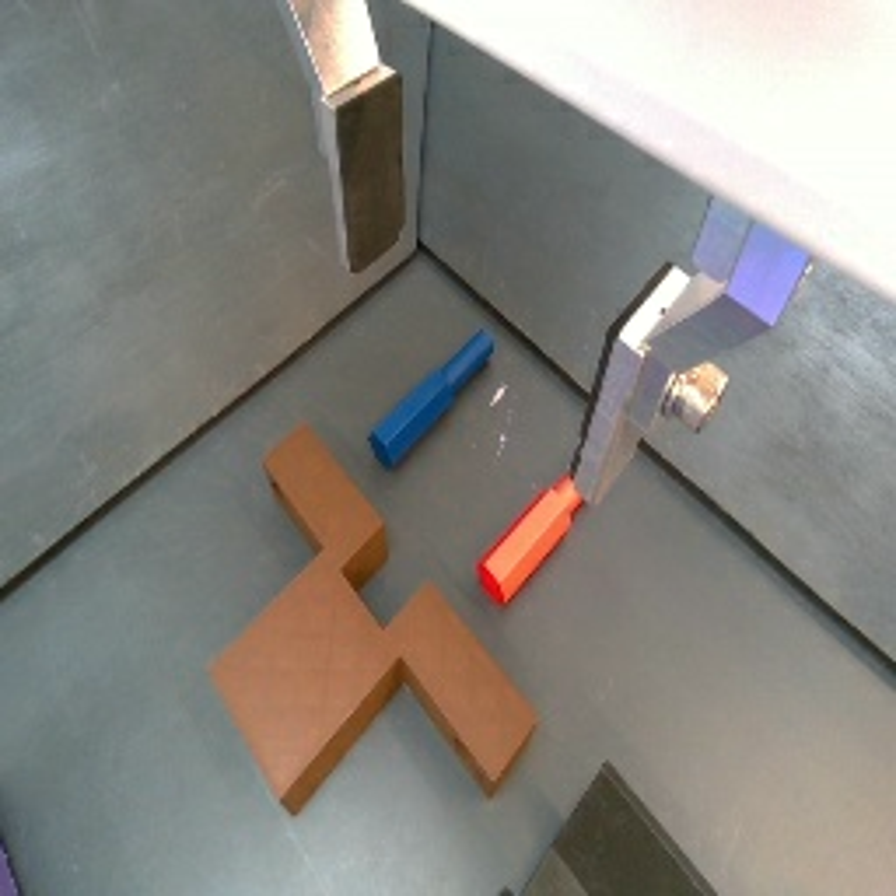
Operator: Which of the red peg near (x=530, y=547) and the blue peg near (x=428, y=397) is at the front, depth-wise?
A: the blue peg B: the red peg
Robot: B
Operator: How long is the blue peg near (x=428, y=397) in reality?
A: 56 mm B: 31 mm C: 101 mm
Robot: C
